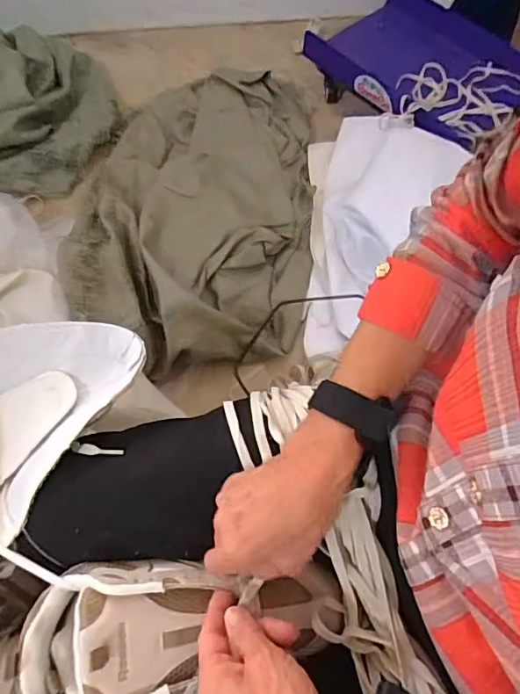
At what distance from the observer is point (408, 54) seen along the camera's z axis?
1123 millimetres

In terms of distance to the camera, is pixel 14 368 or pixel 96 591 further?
pixel 14 368

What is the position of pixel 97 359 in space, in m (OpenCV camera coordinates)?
(-0.155, 0.012, 0.487)

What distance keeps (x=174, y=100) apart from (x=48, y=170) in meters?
0.294

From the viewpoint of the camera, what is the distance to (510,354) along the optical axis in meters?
0.216

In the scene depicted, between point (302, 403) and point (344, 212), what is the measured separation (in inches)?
21.72

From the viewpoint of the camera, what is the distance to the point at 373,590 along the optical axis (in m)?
0.384

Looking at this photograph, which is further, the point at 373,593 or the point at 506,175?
the point at 373,593

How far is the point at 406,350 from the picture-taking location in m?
0.343

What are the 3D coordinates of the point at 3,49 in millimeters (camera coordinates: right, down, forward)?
(-460, -534, 920)

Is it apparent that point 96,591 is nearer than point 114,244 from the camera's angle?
Yes

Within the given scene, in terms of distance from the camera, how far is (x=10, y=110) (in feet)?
3.092

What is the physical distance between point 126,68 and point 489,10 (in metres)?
0.830

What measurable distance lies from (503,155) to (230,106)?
0.864 meters

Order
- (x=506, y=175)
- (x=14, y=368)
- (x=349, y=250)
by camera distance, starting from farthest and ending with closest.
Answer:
(x=349, y=250) → (x=14, y=368) → (x=506, y=175)

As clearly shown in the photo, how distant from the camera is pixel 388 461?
1.339 feet

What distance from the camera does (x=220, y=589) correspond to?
0.384m

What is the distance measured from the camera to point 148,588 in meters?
0.366

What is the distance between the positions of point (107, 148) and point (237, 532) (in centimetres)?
90.8

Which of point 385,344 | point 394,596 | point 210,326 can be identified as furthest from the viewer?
point 210,326

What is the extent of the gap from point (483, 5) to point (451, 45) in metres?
0.126

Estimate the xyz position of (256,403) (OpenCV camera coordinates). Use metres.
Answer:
(-0.003, 0.050, 0.452)

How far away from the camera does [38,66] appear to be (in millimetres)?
995
